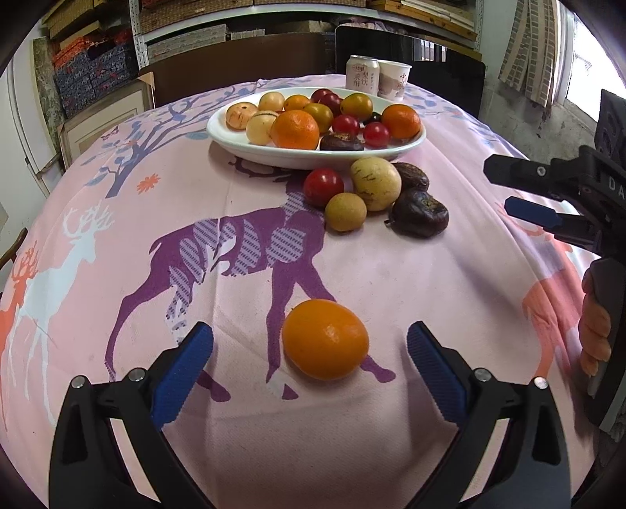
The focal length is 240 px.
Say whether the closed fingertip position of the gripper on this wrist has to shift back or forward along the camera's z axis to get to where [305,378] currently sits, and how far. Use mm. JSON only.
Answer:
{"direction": "back", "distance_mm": 20}

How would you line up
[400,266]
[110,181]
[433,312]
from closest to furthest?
[433,312], [400,266], [110,181]

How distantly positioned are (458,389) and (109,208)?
12.75 inches

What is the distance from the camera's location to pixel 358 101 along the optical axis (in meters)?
0.226

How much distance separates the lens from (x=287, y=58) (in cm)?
83.3

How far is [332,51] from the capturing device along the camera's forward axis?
0.833 m

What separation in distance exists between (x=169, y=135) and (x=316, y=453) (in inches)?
16.37

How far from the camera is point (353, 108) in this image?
229mm

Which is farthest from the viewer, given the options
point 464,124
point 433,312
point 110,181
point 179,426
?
point 464,124

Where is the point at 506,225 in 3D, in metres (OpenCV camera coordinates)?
(0.192, -0.032, 0.174)

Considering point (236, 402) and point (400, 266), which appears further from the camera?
point (400, 266)

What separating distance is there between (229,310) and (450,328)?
13.3 centimetres

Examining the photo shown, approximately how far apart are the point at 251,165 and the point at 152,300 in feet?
0.518

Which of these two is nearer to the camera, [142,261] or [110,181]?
[142,261]

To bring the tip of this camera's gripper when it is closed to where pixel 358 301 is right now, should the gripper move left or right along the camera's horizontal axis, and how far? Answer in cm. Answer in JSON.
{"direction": "right", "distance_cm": 2.9}

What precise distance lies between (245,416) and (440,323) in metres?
0.121

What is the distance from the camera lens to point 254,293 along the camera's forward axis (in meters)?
0.141

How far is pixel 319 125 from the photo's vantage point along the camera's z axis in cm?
23.3

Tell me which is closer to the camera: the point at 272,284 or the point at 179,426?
the point at 179,426

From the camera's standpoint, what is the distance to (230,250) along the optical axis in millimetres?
161

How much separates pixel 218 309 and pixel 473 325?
6.29 inches

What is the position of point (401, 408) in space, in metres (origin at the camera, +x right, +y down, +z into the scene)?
(0.047, 0.076, 0.098)

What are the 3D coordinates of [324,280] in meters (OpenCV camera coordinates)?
(0.009, 0.014, 0.146)

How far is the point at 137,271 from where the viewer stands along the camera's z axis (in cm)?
15.0

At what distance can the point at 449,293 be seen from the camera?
0.454ft

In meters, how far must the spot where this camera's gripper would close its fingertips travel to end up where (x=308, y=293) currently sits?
0.017

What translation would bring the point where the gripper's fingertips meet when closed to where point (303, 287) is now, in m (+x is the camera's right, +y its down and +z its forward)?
(-0.004, -0.017, 0.013)
